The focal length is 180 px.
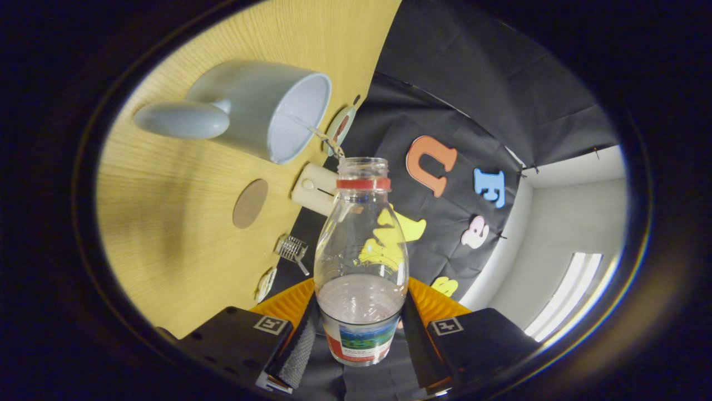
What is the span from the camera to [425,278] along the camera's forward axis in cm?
105.2

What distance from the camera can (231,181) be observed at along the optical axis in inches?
8.01

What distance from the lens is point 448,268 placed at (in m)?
1.08

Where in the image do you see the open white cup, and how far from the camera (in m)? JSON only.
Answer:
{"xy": [261, 108], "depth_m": 0.071}

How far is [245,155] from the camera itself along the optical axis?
205 mm

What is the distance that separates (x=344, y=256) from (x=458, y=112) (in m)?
1.20

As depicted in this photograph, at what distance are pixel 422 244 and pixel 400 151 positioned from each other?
0.60 m

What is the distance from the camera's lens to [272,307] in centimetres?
8.3

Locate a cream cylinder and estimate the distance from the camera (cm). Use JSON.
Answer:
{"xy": [312, 189], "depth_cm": 46.5}

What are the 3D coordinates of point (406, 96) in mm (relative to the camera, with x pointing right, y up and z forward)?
(253, 701, 809)

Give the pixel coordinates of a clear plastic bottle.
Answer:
[361,250]

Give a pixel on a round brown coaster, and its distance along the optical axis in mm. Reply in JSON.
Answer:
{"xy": [250, 203], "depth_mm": 287}

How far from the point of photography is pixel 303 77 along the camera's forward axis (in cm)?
7.2

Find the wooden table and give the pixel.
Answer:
(167, 223)

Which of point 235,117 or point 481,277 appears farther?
point 481,277

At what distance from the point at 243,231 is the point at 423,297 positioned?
35.4cm

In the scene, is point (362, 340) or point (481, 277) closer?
point (362, 340)

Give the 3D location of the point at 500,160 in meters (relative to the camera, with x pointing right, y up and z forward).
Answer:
(1.028, 0.399, 1.012)

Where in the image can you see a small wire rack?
(292, 249)

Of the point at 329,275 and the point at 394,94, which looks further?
the point at 394,94

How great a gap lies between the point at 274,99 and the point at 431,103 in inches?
42.63

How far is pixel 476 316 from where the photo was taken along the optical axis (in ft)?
0.20

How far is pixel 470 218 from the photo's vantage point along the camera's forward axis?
1.04m
